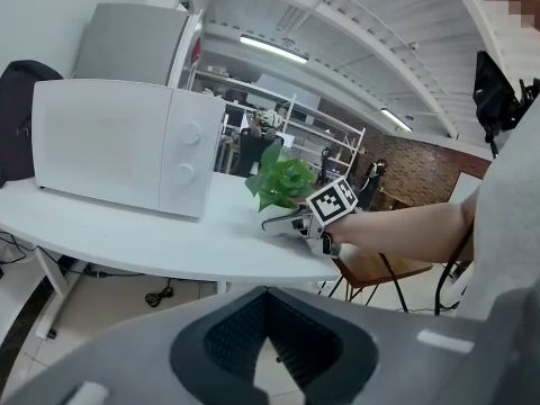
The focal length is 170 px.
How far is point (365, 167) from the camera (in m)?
5.073
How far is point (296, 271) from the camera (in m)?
0.310
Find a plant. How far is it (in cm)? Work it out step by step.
Position in the image: (284, 179)
Edges: (259, 209), (297, 159)
Span in the image = √((297 - 259)² + (209 - 159)²) = 63 px
Physical span ≈ 13.2 cm
Distance = focal length · physical span / span in the image = 170 · 13.2 / 63 = 35.6 cm
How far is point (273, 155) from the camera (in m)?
0.360
